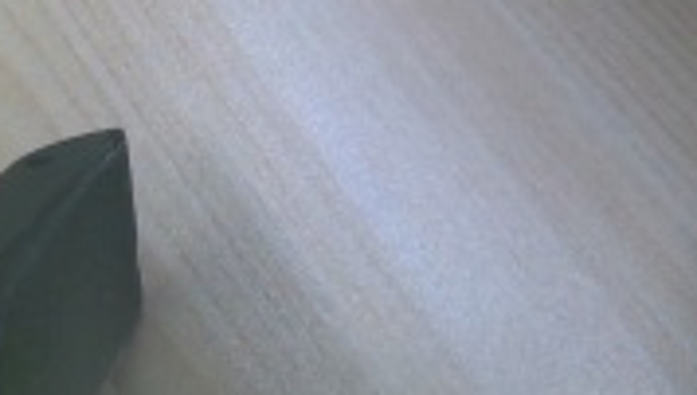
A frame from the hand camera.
Depth to point <483, 91>, please. Answer in a sentence.
The depth of point <483, 91> is 11.5 cm.
Checking: how far is point <127, 72> from my camera right now? Answer in a sentence.
The scene depth at point <127, 72> is 12.0 cm.
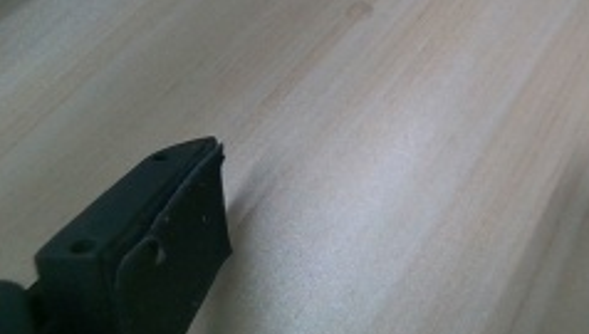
Depth to point <100, 80>, please. Answer in a sentence.
The depth of point <100, 80> is 12.7 cm.
Checking: how far is point <152, 211> from my camera right now? Answer in a sentence.
The scene depth at point <152, 211> is 7.3 cm.
